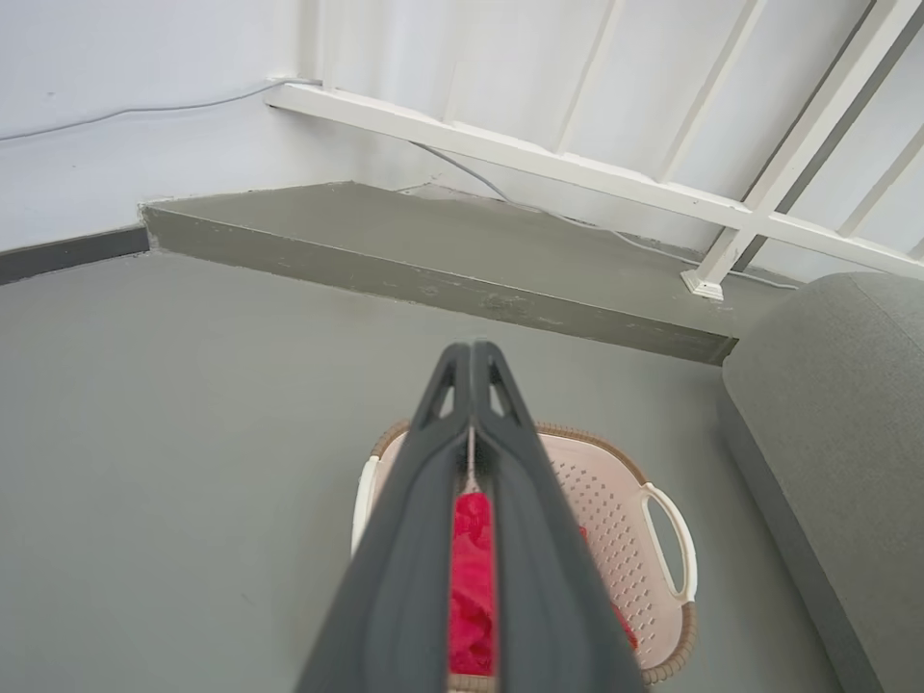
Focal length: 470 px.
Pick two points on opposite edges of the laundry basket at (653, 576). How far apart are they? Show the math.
Real span ≈ 19.9 cm
Edges: (592, 435), (688, 656)
Span in the image = √((688 − 592)² + (656 − 435)²) = 241 px
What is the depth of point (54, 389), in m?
0.52
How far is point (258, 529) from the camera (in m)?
0.47
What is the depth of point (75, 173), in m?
0.59
